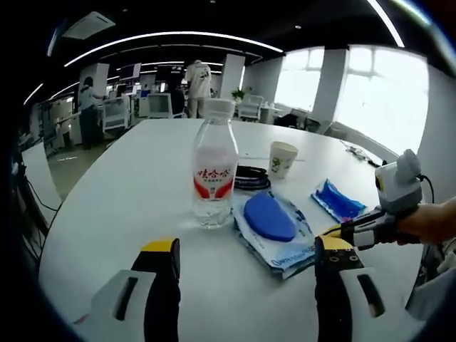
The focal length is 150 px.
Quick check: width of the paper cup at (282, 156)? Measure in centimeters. Around 5.7 cm.
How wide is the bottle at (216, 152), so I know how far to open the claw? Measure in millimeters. Around 48 mm.
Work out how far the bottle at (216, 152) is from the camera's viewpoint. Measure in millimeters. Around 154 mm.
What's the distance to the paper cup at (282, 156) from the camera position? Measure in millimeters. Around 351 mm.
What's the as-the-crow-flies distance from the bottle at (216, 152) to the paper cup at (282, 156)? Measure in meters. Around 0.233 m.
